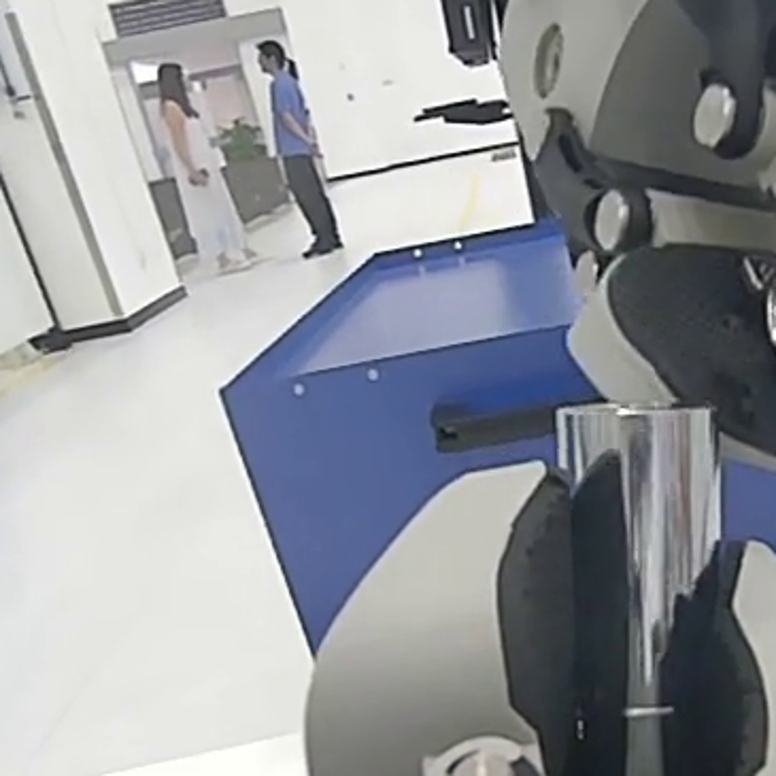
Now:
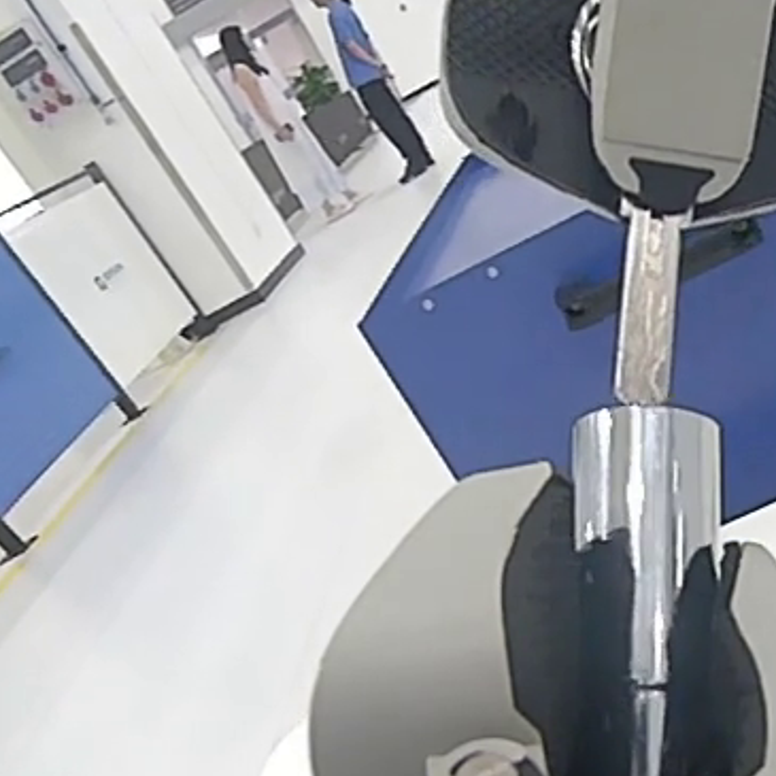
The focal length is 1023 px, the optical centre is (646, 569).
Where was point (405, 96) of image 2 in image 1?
[329, 178]
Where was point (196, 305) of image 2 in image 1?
[56, 317]
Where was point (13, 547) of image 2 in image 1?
out of view
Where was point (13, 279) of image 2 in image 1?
out of view
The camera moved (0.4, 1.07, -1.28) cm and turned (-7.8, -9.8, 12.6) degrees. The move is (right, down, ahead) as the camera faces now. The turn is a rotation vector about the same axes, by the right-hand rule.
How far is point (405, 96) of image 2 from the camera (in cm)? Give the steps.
In image 1: (329, 178)
Lens distortion: small
Without the rotation = (329, 178) rotated by (7.8, 9.8, -12.6) degrees = (406, 95)
Disparity in x = 406 - 405 = 1 px, too small to triangulate
Depth: about 716.1 cm
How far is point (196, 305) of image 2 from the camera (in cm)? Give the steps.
In image 1: (56, 317)
Lens distortion: too large to triangulate
Depth: about 635.9 cm
